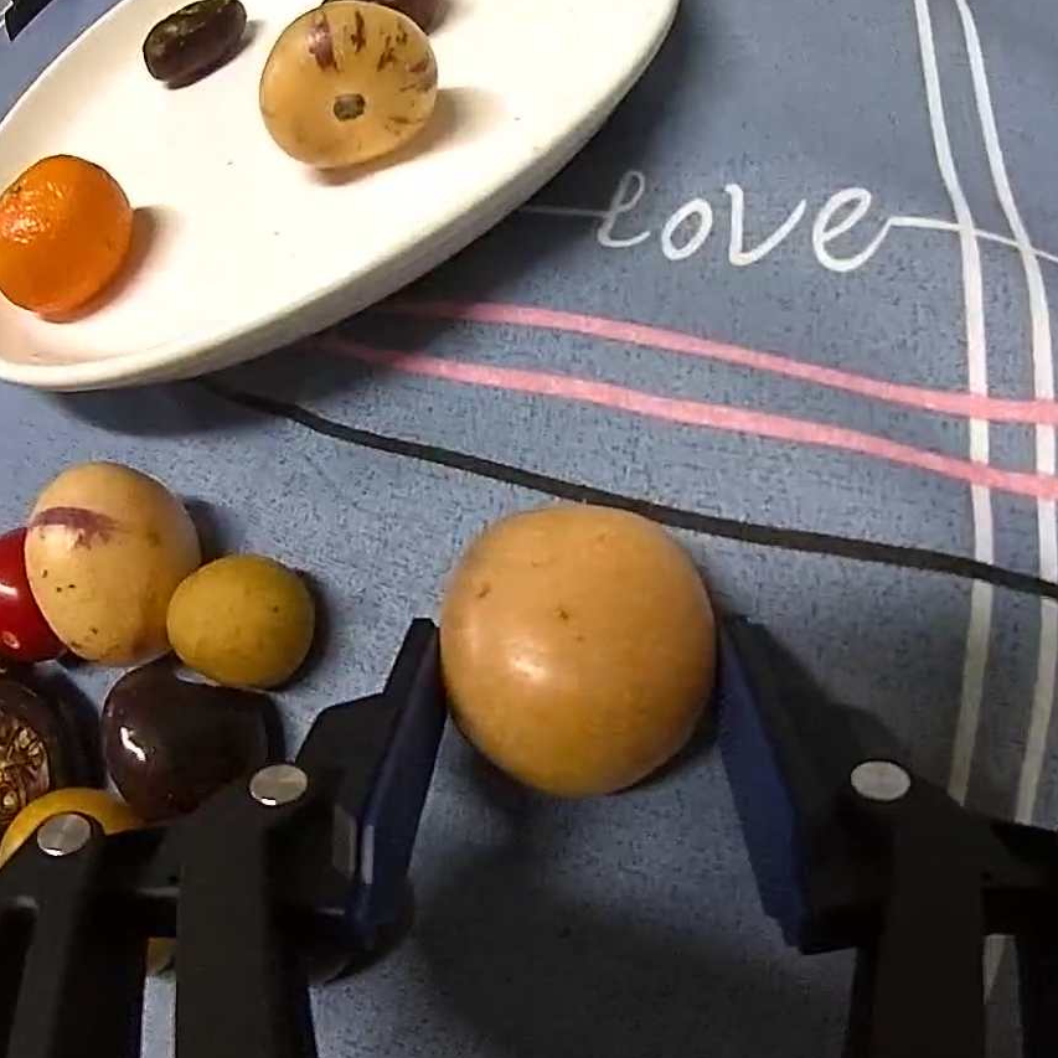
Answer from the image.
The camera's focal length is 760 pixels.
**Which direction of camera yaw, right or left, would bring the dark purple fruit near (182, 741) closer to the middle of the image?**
left

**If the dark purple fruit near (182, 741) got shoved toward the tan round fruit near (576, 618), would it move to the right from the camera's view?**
yes

